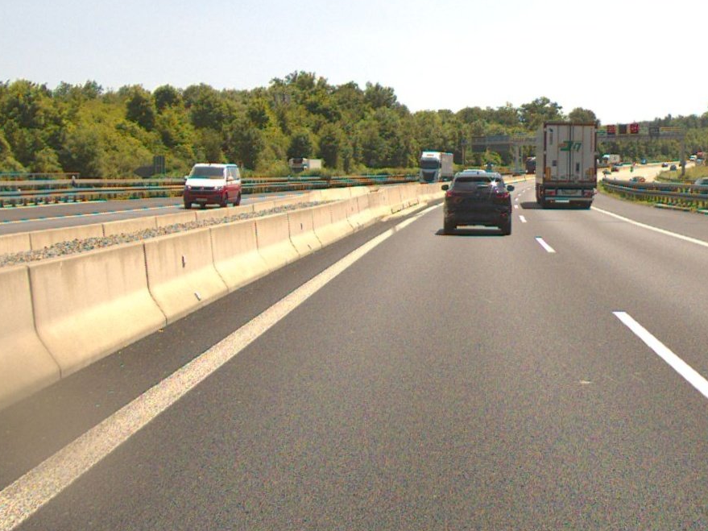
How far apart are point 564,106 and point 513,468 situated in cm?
5491

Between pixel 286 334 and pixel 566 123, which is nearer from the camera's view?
pixel 286 334

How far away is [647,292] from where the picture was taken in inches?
677

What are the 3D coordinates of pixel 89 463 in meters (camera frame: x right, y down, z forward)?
(-1.40, 1.00, 7.17)

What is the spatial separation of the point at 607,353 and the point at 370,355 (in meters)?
2.08

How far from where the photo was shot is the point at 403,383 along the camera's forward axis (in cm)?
970

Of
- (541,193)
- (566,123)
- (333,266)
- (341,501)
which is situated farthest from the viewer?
(541,193)

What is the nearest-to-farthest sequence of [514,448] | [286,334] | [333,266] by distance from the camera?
[514,448]
[286,334]
[333,266]

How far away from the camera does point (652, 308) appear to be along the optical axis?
15.2 meters

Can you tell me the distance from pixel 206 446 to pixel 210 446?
4 cm

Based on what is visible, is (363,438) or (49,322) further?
(49,322)

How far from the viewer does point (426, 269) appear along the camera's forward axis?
21337mm

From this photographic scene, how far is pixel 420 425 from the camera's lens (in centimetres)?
813

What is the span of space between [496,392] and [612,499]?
121 inches

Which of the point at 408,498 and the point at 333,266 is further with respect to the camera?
the point at 333,266

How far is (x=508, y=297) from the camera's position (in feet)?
54.4

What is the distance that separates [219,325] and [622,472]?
7.20 metres

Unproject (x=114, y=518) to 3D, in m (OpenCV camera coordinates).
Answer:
(-1.07, 1.08, 6.08)

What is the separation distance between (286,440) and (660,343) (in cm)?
560

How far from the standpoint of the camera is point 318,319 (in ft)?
46.4

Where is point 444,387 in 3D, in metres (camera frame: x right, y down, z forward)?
(0.66, 0.84, 9.46)

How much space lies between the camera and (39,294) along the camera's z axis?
395 inches

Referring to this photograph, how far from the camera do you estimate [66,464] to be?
7.20 metres
